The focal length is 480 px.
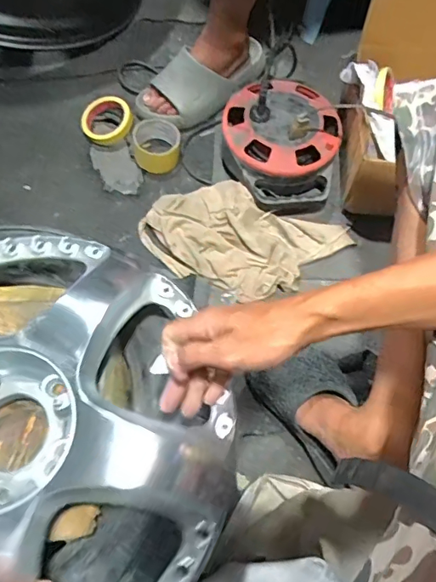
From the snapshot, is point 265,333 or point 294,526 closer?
point 265,333

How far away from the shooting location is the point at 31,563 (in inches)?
16.12

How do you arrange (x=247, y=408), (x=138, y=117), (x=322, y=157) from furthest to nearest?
1. (x=138, y=117)
2. (x=322, y=157)
3. (x=247, y=408)

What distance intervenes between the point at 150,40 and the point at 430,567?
1085 mm

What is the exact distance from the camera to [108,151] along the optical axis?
36.52 inches

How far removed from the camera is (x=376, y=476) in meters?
0.326

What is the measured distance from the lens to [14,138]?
957 millimetres

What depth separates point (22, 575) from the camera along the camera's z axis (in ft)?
1.334

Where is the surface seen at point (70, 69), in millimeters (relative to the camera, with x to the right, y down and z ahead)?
(-304, -455, 994)

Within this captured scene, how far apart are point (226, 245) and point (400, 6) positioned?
46.7 cm

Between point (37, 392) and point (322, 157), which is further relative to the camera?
point (322, 157)

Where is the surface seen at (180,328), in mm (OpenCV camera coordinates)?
(-33, 33, 429)

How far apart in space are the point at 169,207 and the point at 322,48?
54.1 centimetres

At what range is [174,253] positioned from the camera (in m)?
0.799

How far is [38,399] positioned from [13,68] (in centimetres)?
78.3

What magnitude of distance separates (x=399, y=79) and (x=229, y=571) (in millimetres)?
836

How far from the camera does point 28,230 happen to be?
637 millimetres

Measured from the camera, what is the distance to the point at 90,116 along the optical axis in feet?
3.062

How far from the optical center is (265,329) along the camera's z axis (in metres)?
0.392

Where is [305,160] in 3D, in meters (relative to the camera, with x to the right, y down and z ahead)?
(0.152, -0.227, 0.838)

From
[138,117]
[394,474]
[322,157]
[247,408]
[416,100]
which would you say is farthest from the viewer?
[138,117]

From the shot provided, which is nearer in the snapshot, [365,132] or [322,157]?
[365,132]

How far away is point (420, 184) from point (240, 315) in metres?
0.227
